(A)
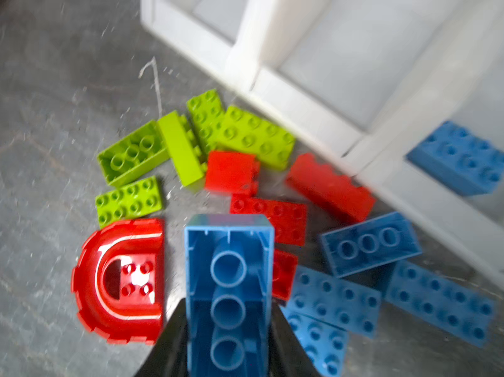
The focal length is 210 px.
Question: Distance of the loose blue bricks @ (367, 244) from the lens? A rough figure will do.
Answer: Approx. 7 inches.

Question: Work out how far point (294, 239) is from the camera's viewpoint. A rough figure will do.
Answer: Approx. 7 inches.

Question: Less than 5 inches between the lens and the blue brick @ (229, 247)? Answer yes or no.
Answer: Yes.

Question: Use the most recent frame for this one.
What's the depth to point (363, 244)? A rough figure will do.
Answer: Approx. 7 inches.

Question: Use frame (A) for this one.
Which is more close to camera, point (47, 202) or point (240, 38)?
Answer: Point (240, 38).

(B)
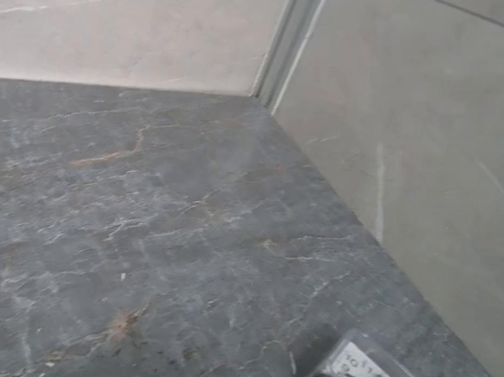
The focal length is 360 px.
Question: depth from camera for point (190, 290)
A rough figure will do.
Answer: Approx. 11 inches.

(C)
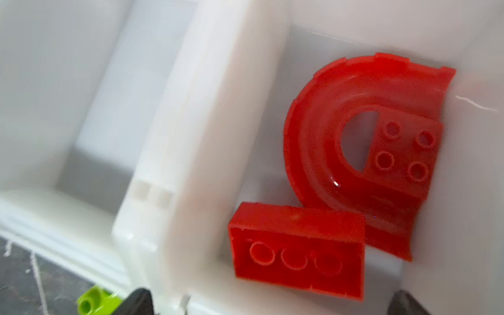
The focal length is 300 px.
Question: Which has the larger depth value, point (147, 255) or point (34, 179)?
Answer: Point (34, 179).

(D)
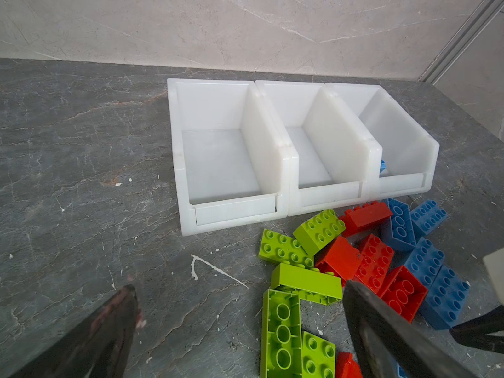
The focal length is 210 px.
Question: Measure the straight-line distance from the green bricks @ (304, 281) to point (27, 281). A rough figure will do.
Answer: Approx. 10 inches.

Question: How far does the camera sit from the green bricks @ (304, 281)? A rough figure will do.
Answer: Approx. 9 inches.

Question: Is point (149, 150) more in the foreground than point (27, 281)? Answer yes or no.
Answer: No.

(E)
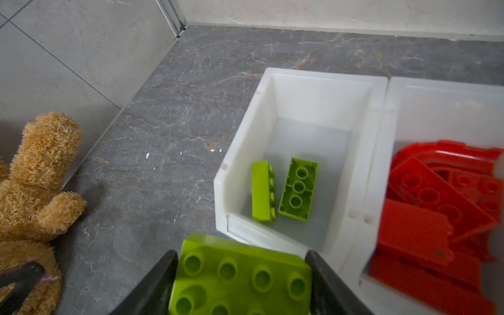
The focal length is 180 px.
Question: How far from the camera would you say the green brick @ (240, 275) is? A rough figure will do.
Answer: Approx. 3 inches.

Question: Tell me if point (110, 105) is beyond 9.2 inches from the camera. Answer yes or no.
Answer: Yes.

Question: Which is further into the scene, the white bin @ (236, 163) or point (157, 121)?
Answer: Point (157, 121).

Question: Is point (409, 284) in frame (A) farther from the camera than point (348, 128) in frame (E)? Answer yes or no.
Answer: No.

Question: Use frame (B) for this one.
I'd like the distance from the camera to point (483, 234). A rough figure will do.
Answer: Approx. 16 inches.

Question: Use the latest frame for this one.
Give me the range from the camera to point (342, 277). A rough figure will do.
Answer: Approx. 5 inches.

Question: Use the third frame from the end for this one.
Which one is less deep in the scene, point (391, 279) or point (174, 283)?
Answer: Point (174, 283).

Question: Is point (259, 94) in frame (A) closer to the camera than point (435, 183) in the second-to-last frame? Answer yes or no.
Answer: Yes.

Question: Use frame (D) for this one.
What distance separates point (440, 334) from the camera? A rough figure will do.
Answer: Approx. 10 inches.

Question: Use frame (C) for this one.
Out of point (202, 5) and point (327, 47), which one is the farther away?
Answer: Point (327, 47).

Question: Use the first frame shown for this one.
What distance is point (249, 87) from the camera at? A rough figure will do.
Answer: Approx. 7 inches.

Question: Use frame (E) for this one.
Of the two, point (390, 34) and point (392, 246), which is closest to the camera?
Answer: Point (392, 246).

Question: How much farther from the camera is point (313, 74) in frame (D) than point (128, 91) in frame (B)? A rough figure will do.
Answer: 4 inches.

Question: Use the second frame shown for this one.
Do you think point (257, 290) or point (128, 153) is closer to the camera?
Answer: Point (257, 290).

